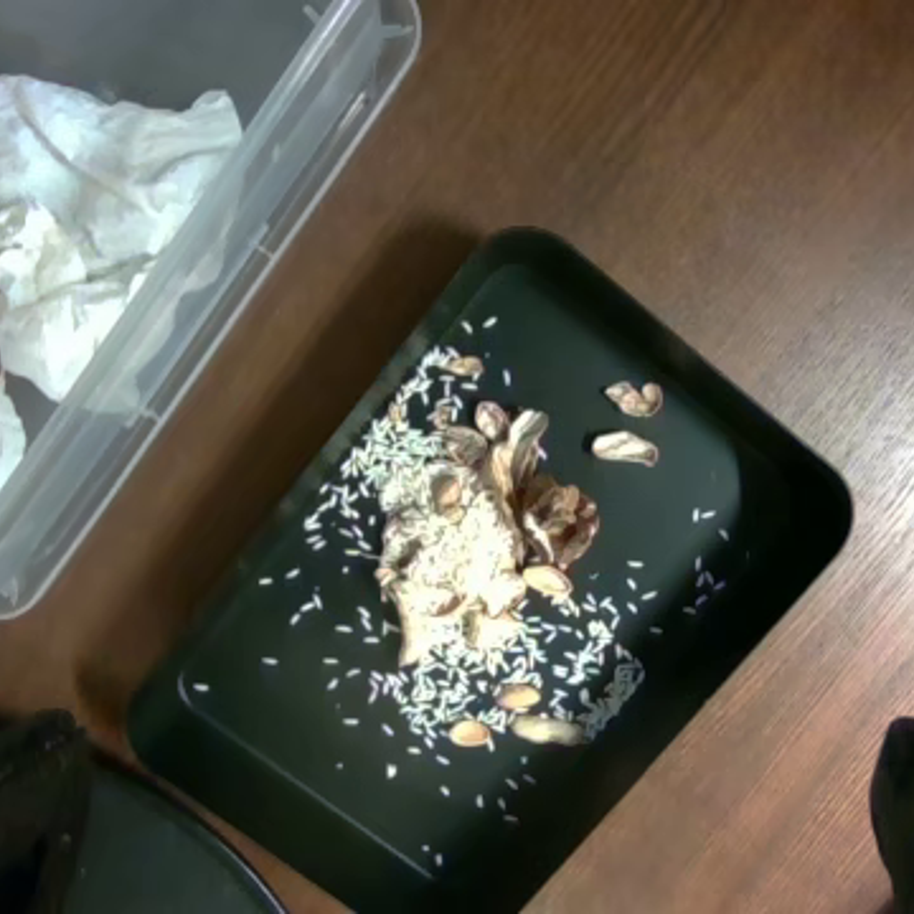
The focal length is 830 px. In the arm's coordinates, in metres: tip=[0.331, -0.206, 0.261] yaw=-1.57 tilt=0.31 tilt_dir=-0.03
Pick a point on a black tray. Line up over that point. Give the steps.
Black tray: pixel (242, 737)
Going straight down, the gripper lands at: (473, 463)
Offset right in the image ≈ -0.105 m
Offset up in the image ≈ -0.130 m
Image right, in the arm's axes = (cos(yaw), sin(yaw)) = (cos(-1.57), sin(-1.57)) = (0.001, -1.000)
Image up, in the arm's axes = (-sin(yaw), cos(yaw)) = (1.000, 0.001)
Move = offset right × image right + offset up × image up = -0.105 × (0.001, -1.000) + (-0.130) × (1.000, 0.001) = (-0.130, 0.105) m
New position = tip + move = (0.331, -0.206) + (-0.130, 0.105) = (0.201, -0.101) m
Length of the move = √((-0.130)² + 0.105²) = 0.167 m
Lined up already (within 0.02 m)? 0.167 ≥ 0.02, so no
